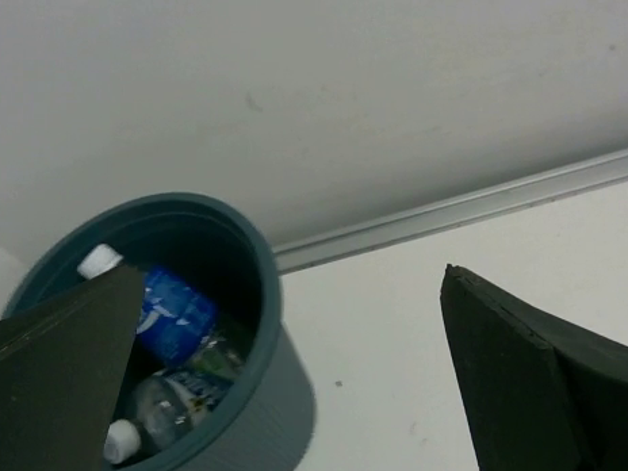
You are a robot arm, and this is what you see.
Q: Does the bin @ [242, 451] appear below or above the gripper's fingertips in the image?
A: below
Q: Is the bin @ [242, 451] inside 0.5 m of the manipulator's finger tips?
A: yes
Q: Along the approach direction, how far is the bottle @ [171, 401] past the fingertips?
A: 0.082 m
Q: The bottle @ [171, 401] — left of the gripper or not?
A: yes
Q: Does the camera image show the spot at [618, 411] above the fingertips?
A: no
